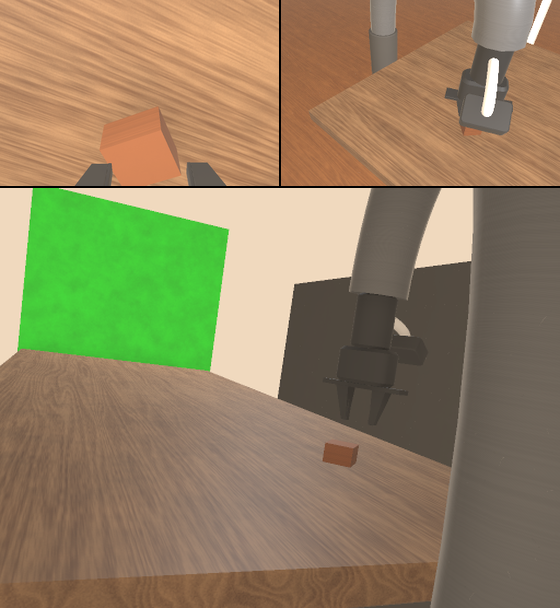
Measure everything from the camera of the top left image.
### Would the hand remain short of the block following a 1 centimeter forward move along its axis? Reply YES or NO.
YES

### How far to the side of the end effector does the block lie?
0.4 centimeters to the left

